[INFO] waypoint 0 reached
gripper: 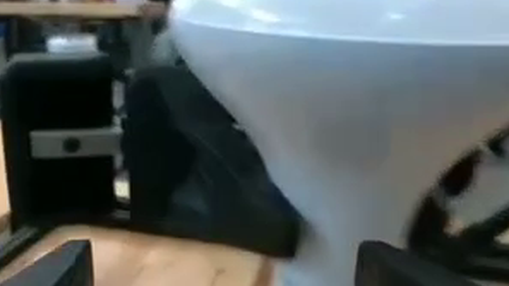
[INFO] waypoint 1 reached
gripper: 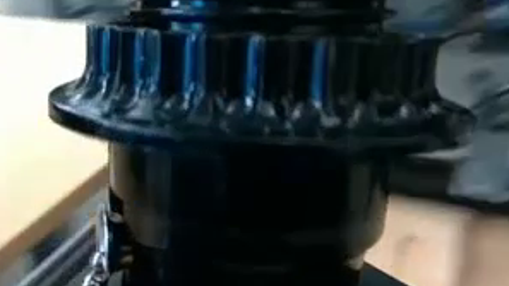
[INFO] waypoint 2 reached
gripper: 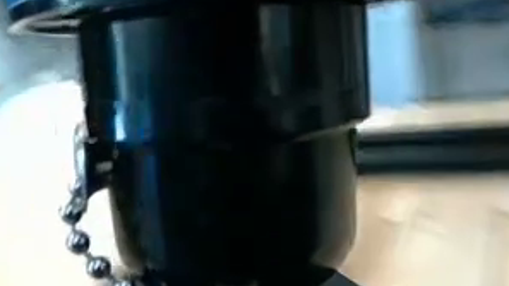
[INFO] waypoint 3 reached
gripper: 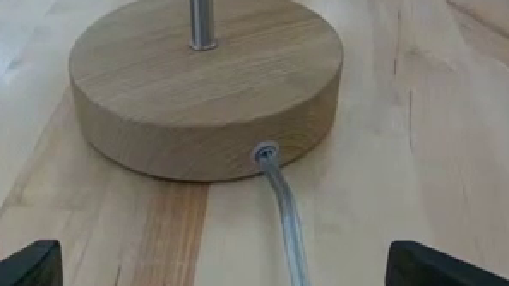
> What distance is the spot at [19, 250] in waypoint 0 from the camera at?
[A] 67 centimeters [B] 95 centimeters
A
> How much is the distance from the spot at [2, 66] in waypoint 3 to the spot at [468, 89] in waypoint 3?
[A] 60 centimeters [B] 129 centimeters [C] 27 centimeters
C
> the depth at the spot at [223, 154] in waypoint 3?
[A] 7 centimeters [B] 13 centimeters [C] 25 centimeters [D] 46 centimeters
C
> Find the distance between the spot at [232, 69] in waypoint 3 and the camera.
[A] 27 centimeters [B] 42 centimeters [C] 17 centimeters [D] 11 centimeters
A
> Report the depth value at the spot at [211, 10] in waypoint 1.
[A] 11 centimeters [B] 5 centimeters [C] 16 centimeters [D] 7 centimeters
D
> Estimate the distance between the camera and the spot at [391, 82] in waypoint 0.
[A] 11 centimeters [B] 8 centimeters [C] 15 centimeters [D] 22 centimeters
A
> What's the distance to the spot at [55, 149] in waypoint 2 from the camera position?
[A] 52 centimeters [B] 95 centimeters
B
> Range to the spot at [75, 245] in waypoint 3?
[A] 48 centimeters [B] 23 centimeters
B
